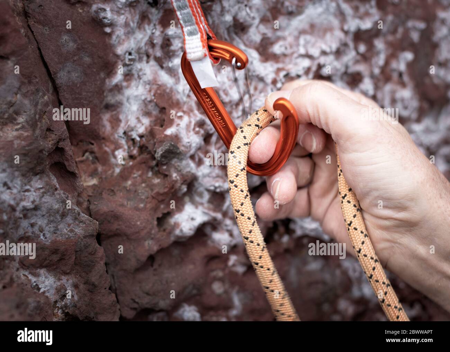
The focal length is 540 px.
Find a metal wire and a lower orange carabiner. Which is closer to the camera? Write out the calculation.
Metal wire: pixel (239, 91), depth ≈ 36.1 cm
Lower orange carabiner: pixel (227, 121), depth ≈ 32.6 cm
Comparison: 32.6 < 36.1
Closer to the camera: lower orange carabiner
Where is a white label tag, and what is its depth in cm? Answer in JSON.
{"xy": [204, 73], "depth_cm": 30.7}
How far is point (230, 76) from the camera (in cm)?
37.2
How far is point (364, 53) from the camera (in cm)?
41.4
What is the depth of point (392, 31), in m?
0.42
